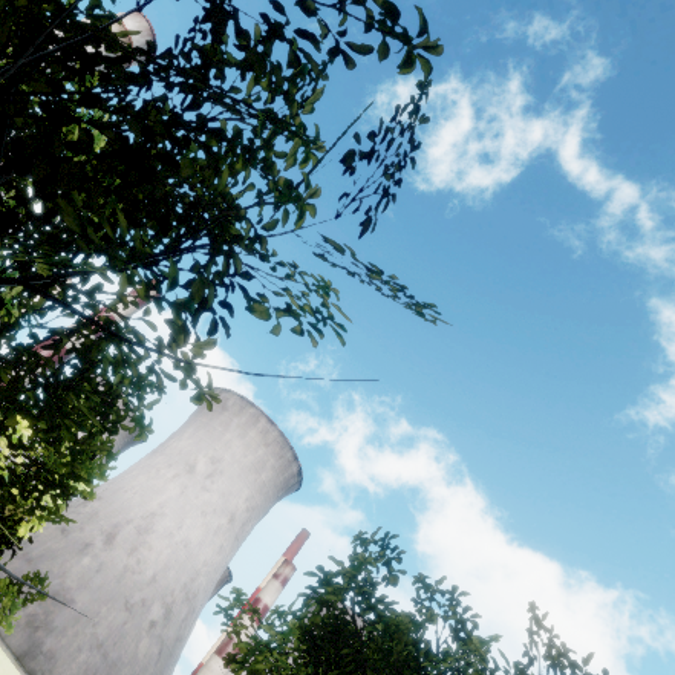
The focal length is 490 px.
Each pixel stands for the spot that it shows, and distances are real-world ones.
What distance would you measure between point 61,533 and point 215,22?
7740 cm

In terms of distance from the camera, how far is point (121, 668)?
60623mm

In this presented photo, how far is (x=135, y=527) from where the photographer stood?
2720 inches

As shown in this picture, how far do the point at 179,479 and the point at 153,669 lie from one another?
22.7 metres

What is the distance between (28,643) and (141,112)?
69.8 meters

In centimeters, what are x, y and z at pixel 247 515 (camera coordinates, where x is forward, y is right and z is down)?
(8162, -1521, 2780)

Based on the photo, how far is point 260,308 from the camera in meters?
4.15

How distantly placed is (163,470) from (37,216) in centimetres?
8028

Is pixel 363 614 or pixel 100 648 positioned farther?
pixel 100 648

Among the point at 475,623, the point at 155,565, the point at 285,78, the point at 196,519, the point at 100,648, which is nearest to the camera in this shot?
the point at 285,78

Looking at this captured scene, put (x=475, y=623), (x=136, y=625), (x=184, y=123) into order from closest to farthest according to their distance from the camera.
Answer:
(x=184, y=123), (x=475, y=623), (x=136, y=625)

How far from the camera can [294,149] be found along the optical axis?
353 cm

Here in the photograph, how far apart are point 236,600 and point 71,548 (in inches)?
2613

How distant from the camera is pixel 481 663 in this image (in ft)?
32.7

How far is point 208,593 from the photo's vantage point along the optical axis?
7708 centimetres

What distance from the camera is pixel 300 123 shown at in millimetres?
5012

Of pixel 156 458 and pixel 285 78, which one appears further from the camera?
pixel 156 458

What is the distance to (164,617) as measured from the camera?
67163 mm

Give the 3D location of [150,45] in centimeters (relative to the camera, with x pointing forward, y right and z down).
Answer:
(338, -145, -225)

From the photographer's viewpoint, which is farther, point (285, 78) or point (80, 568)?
point (80, 568)

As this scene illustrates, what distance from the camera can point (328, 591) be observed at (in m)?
9.00

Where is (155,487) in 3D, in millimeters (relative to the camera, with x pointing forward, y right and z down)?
(74423, -27902, 22000)

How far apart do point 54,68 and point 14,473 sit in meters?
3.44
